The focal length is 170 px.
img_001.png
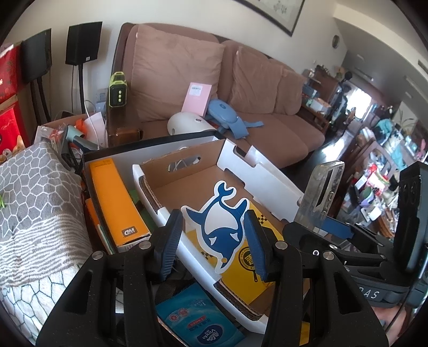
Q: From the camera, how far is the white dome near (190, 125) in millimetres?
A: 623 millimeters
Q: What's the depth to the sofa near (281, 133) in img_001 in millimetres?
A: 1080 millimeters
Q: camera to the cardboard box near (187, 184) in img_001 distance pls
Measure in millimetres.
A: 279 millimeters
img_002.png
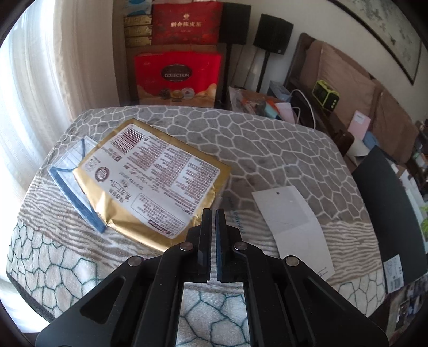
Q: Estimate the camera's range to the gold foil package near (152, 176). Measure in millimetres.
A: 138 millimeters
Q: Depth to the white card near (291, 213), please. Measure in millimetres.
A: 178 millimeters
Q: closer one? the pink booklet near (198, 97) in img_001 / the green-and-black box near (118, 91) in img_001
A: the green-and-black box
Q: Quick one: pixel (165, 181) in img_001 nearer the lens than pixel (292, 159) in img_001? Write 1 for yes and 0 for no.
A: 1
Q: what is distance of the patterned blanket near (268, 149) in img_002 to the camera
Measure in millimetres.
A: 256 millimeters
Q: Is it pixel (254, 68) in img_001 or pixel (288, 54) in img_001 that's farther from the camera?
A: pixel (288, 54) in img_001
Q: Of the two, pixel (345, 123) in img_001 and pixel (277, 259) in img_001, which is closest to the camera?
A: pixel (277, 259) in img_001
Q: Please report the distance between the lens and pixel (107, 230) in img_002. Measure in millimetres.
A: 141 millimeters
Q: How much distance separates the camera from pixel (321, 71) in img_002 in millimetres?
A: 653 millimeters
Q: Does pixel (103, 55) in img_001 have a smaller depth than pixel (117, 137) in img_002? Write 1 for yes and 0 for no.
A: 0
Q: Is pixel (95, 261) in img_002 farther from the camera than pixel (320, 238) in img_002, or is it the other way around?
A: pixel (320, 238) in img_002
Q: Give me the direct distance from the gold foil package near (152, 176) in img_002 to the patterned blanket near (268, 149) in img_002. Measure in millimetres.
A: 188 millimeters
